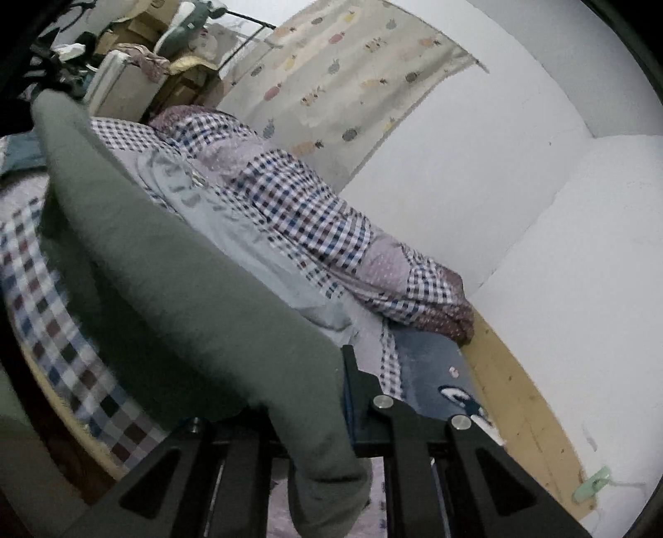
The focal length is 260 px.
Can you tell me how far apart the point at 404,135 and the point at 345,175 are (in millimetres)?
459

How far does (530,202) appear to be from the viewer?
1.29 meters

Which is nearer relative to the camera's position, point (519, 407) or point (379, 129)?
point (519, 407)

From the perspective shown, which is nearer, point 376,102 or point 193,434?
point 193,434

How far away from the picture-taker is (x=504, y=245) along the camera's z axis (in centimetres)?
142.7

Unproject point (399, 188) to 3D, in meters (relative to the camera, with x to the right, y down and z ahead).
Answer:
(0.439, -0.595, 1.425)

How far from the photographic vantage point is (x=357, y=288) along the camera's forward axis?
1146 mm

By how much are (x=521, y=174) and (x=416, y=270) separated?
1.14 meters

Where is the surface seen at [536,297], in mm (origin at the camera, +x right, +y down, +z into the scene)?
(1094, 58, 999)

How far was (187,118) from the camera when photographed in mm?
905

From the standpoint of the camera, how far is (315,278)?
102.6cm

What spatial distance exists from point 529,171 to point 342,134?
1.34 m

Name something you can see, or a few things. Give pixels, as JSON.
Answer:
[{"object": "green garment", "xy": [174, 306]}]

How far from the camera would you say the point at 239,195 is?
3.393 ft

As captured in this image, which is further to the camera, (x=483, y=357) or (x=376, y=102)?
(x=376, y=102)

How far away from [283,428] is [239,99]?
1.91 metres

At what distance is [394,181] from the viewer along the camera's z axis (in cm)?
141.7

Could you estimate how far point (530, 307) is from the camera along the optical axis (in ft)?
3.28
